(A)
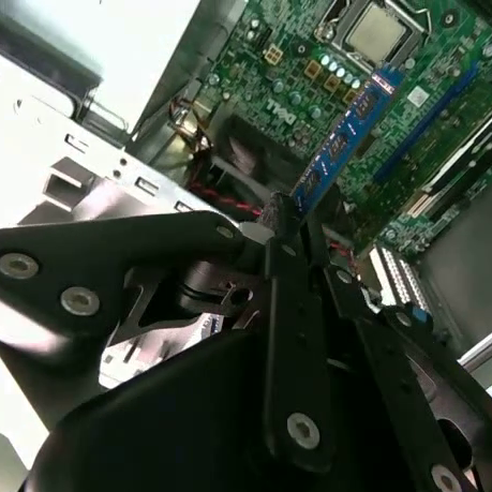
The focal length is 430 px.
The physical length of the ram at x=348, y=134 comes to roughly 5.6cm.
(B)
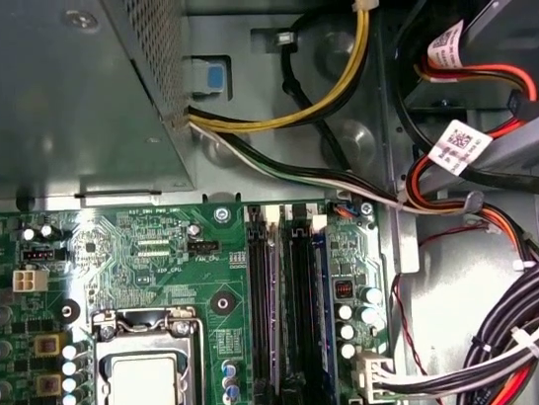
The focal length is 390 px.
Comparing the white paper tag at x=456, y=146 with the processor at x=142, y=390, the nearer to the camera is the white paper tag.
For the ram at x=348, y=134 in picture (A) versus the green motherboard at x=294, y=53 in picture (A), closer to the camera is the ram.
